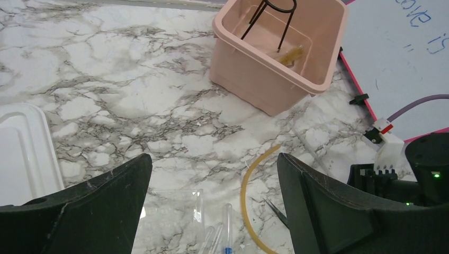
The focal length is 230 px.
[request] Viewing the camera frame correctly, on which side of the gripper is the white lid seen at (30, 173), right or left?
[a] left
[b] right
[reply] a
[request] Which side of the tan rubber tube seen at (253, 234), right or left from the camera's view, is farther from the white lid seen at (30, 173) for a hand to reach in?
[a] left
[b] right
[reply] b
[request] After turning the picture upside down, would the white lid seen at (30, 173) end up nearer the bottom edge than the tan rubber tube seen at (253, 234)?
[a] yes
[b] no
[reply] a
